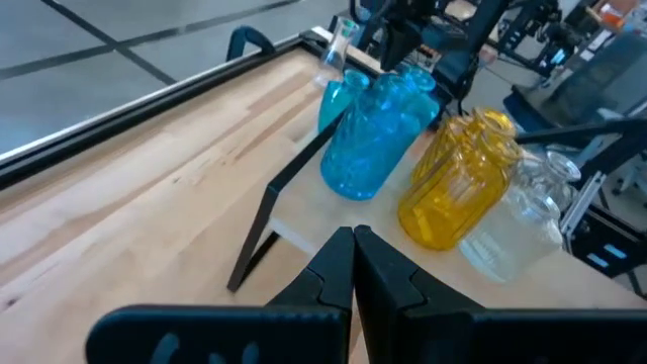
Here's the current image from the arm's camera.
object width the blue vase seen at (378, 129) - 6 centimeters
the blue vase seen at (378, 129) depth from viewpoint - 27 centimeters
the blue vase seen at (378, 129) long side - 11 centimeters
